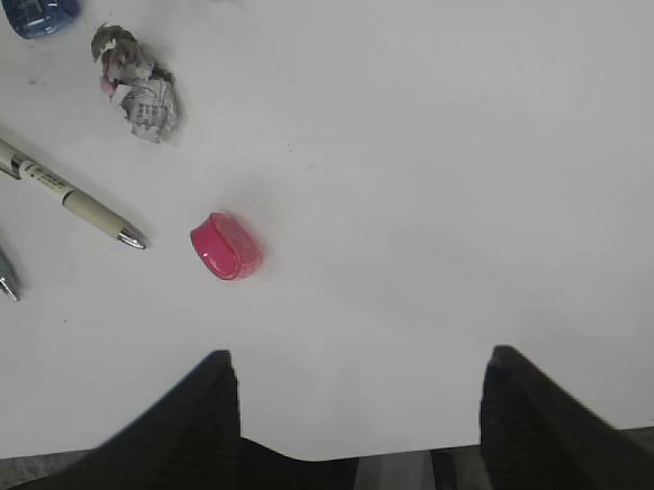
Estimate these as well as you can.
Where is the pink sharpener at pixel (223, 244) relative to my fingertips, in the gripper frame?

Left by 0.069m, down by 0.048m and forward by 0.174m.

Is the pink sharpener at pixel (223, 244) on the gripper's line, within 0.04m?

Nope.

